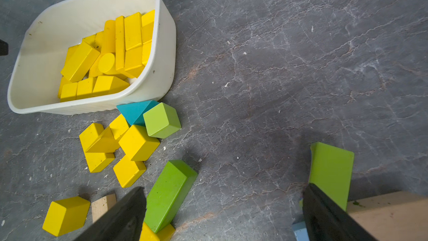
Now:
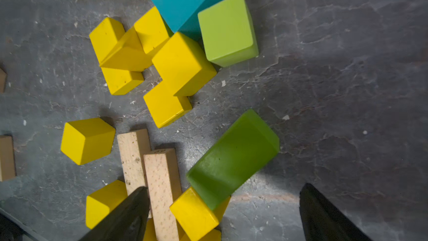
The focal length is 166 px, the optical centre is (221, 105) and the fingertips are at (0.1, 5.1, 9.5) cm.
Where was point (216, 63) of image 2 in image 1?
[157, 137]
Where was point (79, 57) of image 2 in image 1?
[68, 152]
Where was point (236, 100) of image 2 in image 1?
[172, 157]
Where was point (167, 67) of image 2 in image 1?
[127, 145]
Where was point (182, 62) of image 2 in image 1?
[135, 140]
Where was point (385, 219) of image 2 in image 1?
[261, 209]
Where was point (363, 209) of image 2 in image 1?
[250, 206]
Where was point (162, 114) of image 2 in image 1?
[125, 176]
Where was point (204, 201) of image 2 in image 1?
[149, 227]
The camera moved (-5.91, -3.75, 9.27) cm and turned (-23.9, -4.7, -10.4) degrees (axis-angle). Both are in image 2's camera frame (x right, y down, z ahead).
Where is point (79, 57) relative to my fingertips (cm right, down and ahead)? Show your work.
In image 1: (68, 152)
Lens distortion: small
With the camera's turn undone = (68, 152) rotated by (23.9, 4.7, 10.4) degrees = (91, 56)
Shift in x = 91 - 79 = 12 px
Pixels from centre = 91 - 221 = -130 px
Depth = (focal length * move right - pixels from centre * move ahead) / shift = (166 * (-5.91) - (-130) * 9.27) / 12 = (-981.06 - (-1205.1)) / 12 = 224.04 / 12 = 18.7 cm
Right of the camera: about -16.1 cm
Down from the camera: about -5.0 cm
From the fingertips = (right, down, depth) - fingertips = (-16.1, -5.0, 18.7) - (0.1, 5.1, 9.5) = (-16.2, -10.1, 9.2) cm
Between the fingers? no
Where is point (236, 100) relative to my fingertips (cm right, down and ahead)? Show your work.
In image 1: (172, 157)
Lens distortion: small
With the camera's turn undone = (172, 157) rotated by (23.9, 4.7, 10.4) degrees = (186, 78)
Shift in x = 186 - 236 = -50 px
Pixels from centre = 186 - 221 = -35 px
Depth = (focal length * move right - pixels from centre * move ahead) / shift = (166 * (-5.91) - (-35) * 9.27) / (-50) = (-981.06 - (-324.45)) / (-50) = -656.61 / (-50) = 13.1 cm
Right of the camera = (x - centre x) * depth / focal length = (236 - 221) * 13.1 / 166 = 1.2 cm
Down from the camera = (y - centre y) * depth / focal length = (100 - 105) * 13.1 / 166 = -0.4 cm
From the fingertips = (right, down, depth) - fingertips = (1.2, -0.4, 13.1) - (0.1, 5.1, 9.5) = (1.1, -5.5, 3.6) cm
Between the fingers? no
